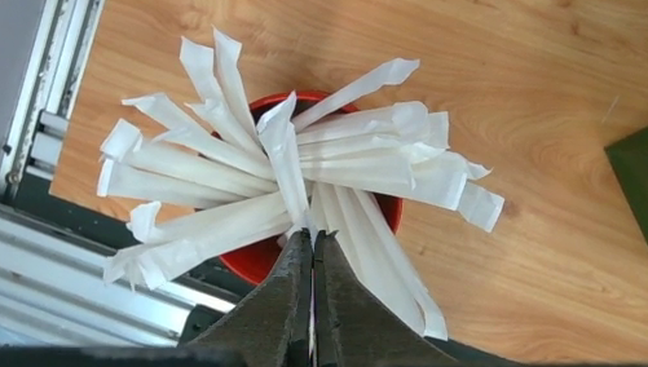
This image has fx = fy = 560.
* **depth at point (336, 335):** 3.2 inches
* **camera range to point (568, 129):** 16.6 inches
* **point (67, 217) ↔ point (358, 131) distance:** 13.0 inches
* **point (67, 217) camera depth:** 18.1 inches
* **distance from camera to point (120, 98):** 16.9 inches
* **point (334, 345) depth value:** 3.1 inches
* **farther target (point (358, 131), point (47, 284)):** point (47, 284)
